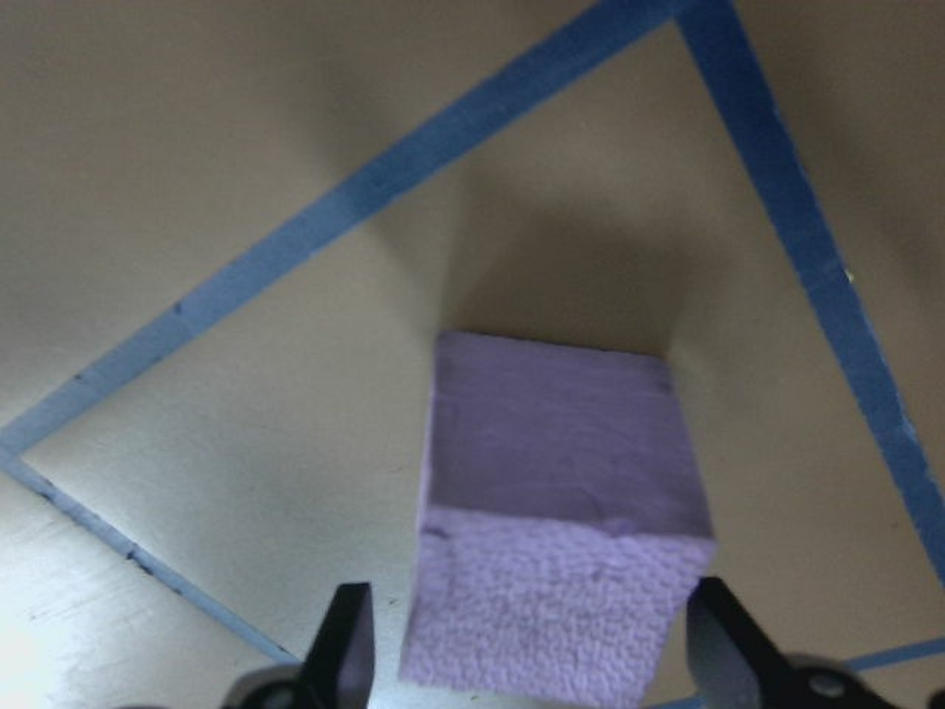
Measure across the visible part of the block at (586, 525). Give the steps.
Physical span ≈ 5.5 cm
Opposite edges: (425, 508), (713, 540)
Span in pixels = sqrt((713 - 425)^2 + (540 - 508)^2) = 290 px
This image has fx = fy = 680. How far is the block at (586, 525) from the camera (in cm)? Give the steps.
Depth = focal length * physical span / span in pixels = 680 * 5.5 / 290 = 12.9 cm
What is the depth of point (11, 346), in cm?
18.9
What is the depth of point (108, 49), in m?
0.140
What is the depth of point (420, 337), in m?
0.177
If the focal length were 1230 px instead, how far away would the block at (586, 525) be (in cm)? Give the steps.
Depth = focal length * physical span / span in pixels = 1230 * 5.5 / 290 = 23.3 cm
